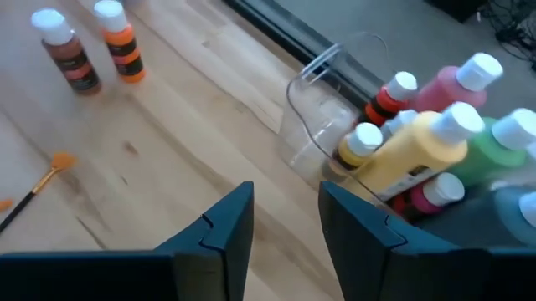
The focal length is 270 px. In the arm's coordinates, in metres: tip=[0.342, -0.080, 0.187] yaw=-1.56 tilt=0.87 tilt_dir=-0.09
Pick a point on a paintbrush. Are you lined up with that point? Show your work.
Paintbrush: at (64, 160)
Spot straight below the gripper: (252, 256)
Offset right in the picture ≈ -0.214 m
Offset up in the picture ≈ 0.094 m
Picture right, in the arm's axes = (cos(yaw), sin(yaw)) = (cos(-1.56), sin(-1.56)) = (0.011, -1.000)
Picture up, in the arm's axes = (-sin(yaw), cos(yaw)) = (1.000, 0.011)
Move = offset right × picture right + offset up × picture up = -0.214 × (0.011, -1.000) + 0.094 × (1.000, 0.011) = (0.092, 0.215) m
New position = tip + move = (0.342, -0.080) + (0.092, 0.215) = (0.434, 0.135) m
Distance to move = √(0.092² + 0.215²) = 0.234 m
Lined up (within 0.02 m)? 0.234 ≥ 0.02, so no
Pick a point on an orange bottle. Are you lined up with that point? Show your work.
Orange bottle: at (118, 32)
Spot straight below the gripper: (252, 256)
Offset right in the picture ≈ -0.163 m
Offset up in the picture ≈ 0.218 m
Picture right, in the arm's axes = (cos(yaw), sin(yaw)) = (cos(-1.56), sin(-1.56)) = (0.011, -1.000)
Picture up, in the arm's axes = (-sin(yaw), cos(yaw)) = (1.000, 0.011)
Move = offset right × picture right + offset up × picture up = -0.163 × (0.011, -1.000) + 0.218 × (1.000, 0.011) = (0.216, 0.165) m
New position = tip + move = (0.342, -0.080) + (0.216, 0.165) = (0.558, 0.085) m
Distance to move = √(0.216² + 0.165²) = 0.272 m
Lined up (within 0.02 m)? 0.272 ≥ 0.02, so no
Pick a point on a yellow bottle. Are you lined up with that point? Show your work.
Yellow bottle: at (427, 146)
Spot straight below the gripper: (252, 256)
Offset right in the picture ≈ 0.128 m
Offset up in the picture ≈ 0.070 m
Picture right, in the arm's axes = (cos(yaw), sin(yaw)) = (cos(-1.56), sin(-1.56)) = (0.011, -1.000)
Picture up, in the arm's axes = (-sin(yaw), cos(yaw)) = (1.000, 0.011)
Move = offset right × picture right + offset up × picture up = 0.128 × (0.011, -1.000) + 0.070 × (1.000, 0.011) = (0.071, -0.127) m
New position = tip + move = (0.342, -0.080) + (0.071, -0.127) = (0.413, -0.207) m
Distance to move = √(0.071² + (-0.127)²) = 0.145 m
Lined up (within 0.02 m)? 0.145 ≥ 0.02, so no
